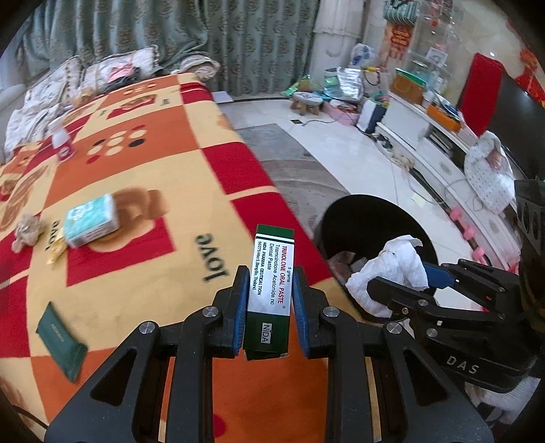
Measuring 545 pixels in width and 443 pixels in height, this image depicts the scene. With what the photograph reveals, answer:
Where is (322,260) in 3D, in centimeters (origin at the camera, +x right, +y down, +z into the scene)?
(5.6, 4.0, 21.5)

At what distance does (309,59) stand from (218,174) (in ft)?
7.491

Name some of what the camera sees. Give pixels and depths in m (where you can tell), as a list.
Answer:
- crumpled brownish wad [27,230]
- small white bottle [61,140]
- dark green pouch [61,341]
- teal tissue pack [90,225]: 0.176 m
- bin [368,222]: 0.332 m
- patterned blanket [143,191]: 0.248 m

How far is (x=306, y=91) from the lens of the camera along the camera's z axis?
1694mm

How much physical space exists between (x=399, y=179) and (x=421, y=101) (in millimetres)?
649

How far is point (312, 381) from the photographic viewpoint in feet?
0.442

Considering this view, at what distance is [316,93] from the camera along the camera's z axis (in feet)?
5.530

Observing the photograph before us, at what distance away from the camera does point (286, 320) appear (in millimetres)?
95

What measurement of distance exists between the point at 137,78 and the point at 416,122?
1.901 m

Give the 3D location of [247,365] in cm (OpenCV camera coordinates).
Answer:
(-1.8, 11.5, 14.2)

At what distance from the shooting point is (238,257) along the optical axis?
0.204 metres

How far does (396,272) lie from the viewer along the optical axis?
0.123 meters

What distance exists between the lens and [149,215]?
224 millimetres

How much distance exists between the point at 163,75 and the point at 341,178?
4.382 feet

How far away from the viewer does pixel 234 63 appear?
152.9 centimetres

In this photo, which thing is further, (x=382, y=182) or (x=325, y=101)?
(x=325, y=101)

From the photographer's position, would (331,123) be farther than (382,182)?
Yes

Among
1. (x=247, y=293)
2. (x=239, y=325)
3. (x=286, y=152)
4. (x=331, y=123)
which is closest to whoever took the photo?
(x=239, y=325)
